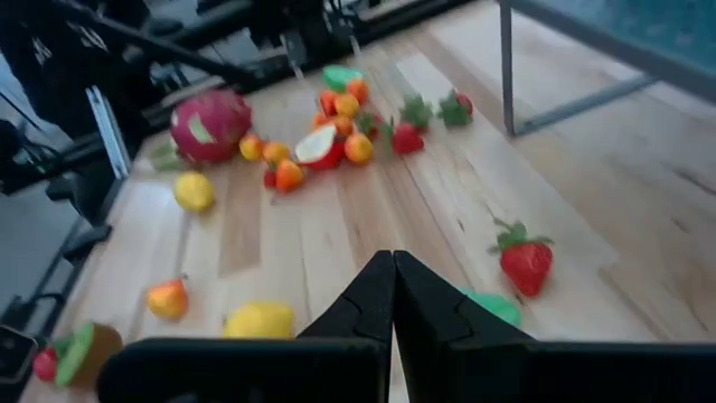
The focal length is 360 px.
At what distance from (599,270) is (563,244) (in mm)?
28

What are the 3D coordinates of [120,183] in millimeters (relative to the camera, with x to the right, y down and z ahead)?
(-373, -30, 565)

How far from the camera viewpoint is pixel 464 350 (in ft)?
0.170

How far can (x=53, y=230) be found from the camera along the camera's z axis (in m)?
2.337

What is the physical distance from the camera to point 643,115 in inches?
12.57

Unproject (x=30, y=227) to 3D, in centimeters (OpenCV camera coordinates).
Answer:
(-218.5, 17.0, 240.2)

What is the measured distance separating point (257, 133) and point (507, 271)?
1.337 ft

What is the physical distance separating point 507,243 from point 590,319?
6.4 centimetres

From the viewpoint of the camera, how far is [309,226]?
0.356 meters

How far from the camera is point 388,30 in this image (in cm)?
63.1

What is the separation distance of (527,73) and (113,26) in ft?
1.927

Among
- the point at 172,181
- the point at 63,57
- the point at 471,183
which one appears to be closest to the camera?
the point at 471,183

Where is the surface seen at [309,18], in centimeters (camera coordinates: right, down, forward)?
(-8.2, -30.5, 60.0)

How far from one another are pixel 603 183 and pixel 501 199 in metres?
0.077

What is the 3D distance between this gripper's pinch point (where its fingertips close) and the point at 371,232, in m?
0.215

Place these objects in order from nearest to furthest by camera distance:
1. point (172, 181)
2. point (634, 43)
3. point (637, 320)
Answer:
point (634, 43) → point (637, 320) → point (172, 181)

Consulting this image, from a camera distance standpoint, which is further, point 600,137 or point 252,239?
point 252,239

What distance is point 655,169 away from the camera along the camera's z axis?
0.277m

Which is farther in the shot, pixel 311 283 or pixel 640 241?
pixel 311 283

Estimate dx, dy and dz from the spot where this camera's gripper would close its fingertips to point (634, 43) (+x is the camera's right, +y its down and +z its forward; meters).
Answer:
(0.119, -0.093, 0.060)

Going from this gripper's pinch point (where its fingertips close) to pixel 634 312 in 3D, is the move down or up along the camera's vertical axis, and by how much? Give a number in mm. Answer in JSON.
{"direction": "down", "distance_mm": 47}

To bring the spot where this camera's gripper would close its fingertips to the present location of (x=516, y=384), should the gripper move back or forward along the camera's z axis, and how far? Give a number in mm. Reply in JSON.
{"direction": "back", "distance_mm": 71}

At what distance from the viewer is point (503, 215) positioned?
292 mm

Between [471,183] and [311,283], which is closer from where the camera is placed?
[311,283]

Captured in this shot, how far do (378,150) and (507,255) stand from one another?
20.5 centimetres

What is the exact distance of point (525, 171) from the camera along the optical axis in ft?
1.040

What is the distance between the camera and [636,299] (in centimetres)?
21.8
